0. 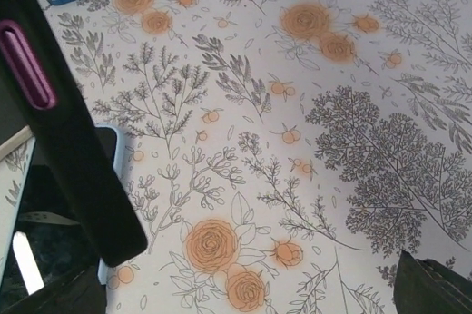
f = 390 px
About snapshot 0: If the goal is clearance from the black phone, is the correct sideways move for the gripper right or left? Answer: right
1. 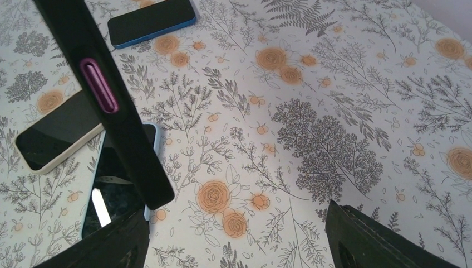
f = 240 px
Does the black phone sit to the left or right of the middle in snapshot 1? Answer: left
